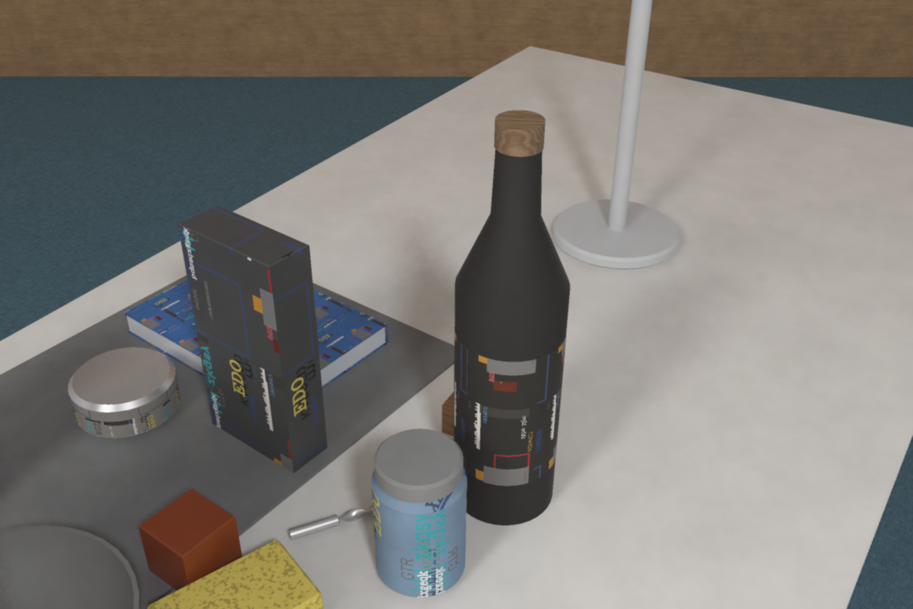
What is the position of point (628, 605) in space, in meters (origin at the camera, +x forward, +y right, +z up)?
(0.648, 0.116, -0.202)

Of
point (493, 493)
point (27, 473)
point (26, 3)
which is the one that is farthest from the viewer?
point (26, 3)

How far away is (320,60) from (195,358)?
2.783 m

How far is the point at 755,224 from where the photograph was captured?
1090 millimetres

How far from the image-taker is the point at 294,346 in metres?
0.692

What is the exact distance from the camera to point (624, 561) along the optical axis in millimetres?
679

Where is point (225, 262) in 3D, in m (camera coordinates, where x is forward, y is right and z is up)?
(0.673, -0.162, 0.030)

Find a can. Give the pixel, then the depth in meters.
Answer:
(124, 392), 0.772 meters

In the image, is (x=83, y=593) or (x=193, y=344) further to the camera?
(x=193, y=344)

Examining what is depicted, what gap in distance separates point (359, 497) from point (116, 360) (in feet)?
0.808

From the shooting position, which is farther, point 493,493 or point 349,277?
point 349,277

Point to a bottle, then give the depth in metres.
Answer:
[511,338], 0.613 metres

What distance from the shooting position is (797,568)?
2.214 feet

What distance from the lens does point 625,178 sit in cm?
101.2

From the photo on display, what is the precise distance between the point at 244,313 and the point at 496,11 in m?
2.890

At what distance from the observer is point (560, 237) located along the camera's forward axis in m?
1.037

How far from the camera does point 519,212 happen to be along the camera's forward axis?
1.930 feet

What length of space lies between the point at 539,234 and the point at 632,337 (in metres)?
0.333

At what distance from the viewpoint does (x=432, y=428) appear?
79.5 centimetres
